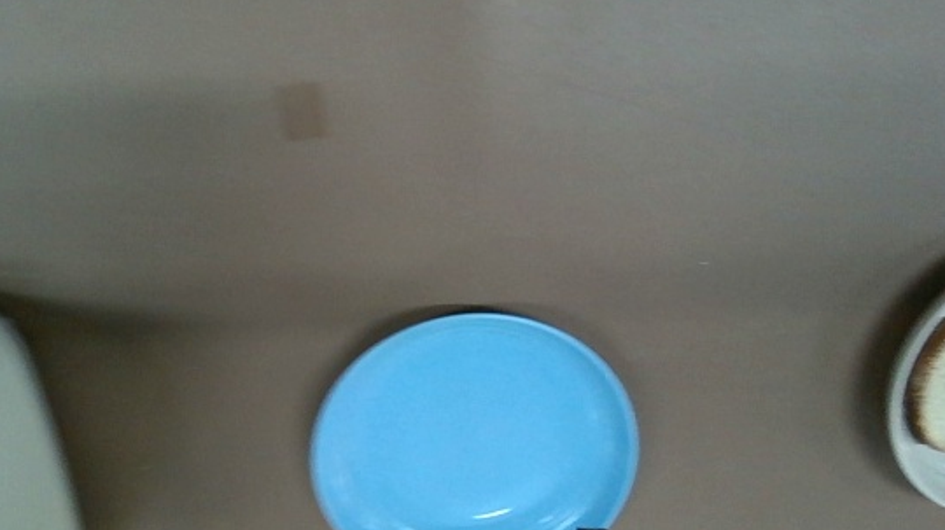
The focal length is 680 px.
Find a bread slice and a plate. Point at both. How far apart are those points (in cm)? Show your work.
Bread slice: pixel (938, 404), depth ≈ 42.1 cm
Plate: pixel (476, 439), depth ≈ 43.1 cm
Difference across the image ≈ 29.0 cm
Depth difference = 43.1 - 42.1 = 1.0 cm
Straight-line distance = √(difference across the image² + depth difference²) = √(29.0² + 1.0²) = 29.0 cm
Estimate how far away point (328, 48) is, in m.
0.36
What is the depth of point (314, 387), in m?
0.42
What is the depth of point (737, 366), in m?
0.43
